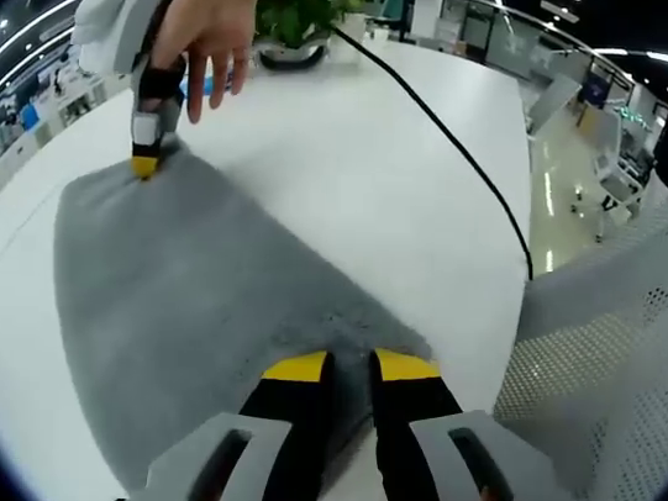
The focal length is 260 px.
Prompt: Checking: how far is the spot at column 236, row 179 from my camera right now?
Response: I'd estimate 22 cm.

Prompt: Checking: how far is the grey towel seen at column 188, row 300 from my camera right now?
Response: I'd estimate 14 cm.

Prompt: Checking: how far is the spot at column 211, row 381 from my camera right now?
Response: I'd estimate 11 cm.

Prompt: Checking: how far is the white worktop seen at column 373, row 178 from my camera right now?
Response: I'd estimate 23 cm.

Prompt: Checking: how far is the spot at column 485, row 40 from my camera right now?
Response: I'd estimate 383 cm.

